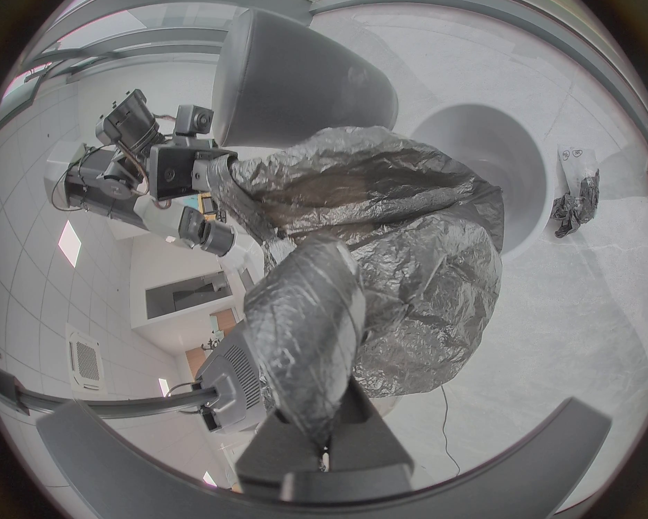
Can you tell how far the point at <457, 398> is from the camera?
About 0.458 metres from the camera.
Find which of the point at <213, 365> and the point at <192, 227> lies farther from the camera.
I think the point at <192, 227>.
Which object, the point at <228, 242> or the point at <219, 361>, has more distance to the camera?
The point at <228, 242>, I'd say.
How far away does the point at <248, 103> sit from the point where this was shot?
0.234 metres from the camera.
Distance from the point at <457, 398> to the point at <219, 361>?
About 0.770 metres, straight-line.
Report the depth value at the point at <408, 105>.
The point at <408, 105> sits about 0.387 metres away.
Estimate the real-world distance between the point at <248, 103> and the point at <408, 105>.
Just about 0.436 metres.
How much is the distance from the point at <228, 242> to the point at <213, 365>?
Just about 0.291 metres.
